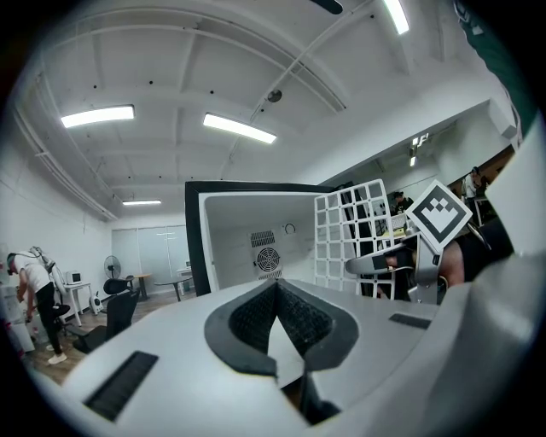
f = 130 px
<question>How far off is the fridge at 243,240 from whoever took this picture? Give it in metres. Round it.</question>
<answer>0.4</answer>
<question>From the camera, how far is the point at 233,158? Give it in metres. Round it.</question>
<answer>3.5</answer>
<question>What's the depth to the point at 185,163? Give it in metres. Round it.</question>
<answer>3.1</answer>
<question>How much is the distance from the point at 227,154 to the fridge at 243,240? Give it in metres. Round it.</question>
<answer>3.6</answer>
<question>the point at 307,233 further from lens than the point at 160,183</question>
<answer>No</answer>
<question>Can you see whether the point at 161,206 or the point at 227,154 is farther from the camera?</question>
<answer>point at 161,206</answer>
<question>How far from the camera would you say the point at 162,238 is? Give it in metres. Round it.</question>
<answer>3.7</answer>
